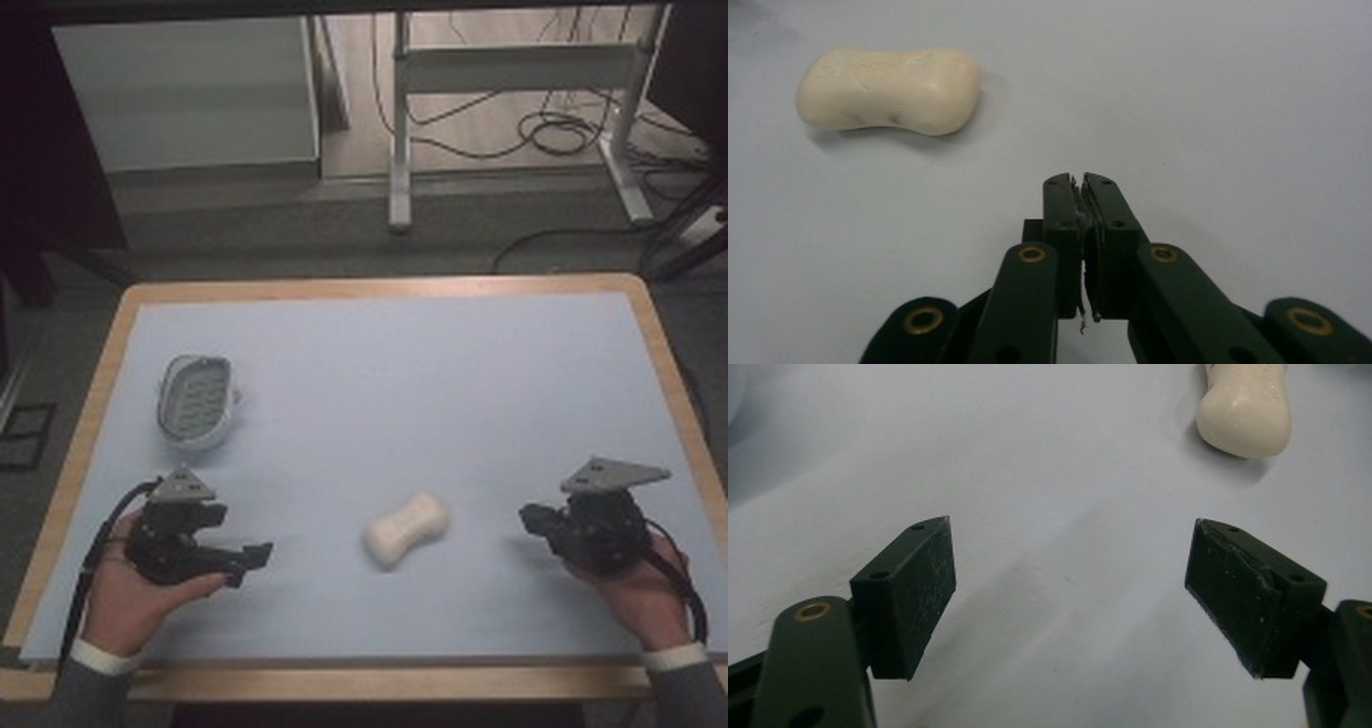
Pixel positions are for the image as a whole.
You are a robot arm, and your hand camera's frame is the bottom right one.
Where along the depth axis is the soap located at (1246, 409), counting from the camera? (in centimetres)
16.6
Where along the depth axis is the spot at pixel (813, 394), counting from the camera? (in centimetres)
15.7
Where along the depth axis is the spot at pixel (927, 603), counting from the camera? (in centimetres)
8.5
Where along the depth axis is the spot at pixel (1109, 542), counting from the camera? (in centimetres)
15.5
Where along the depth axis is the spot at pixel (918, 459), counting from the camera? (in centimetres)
15.4
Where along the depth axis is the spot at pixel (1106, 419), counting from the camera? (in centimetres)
18.6
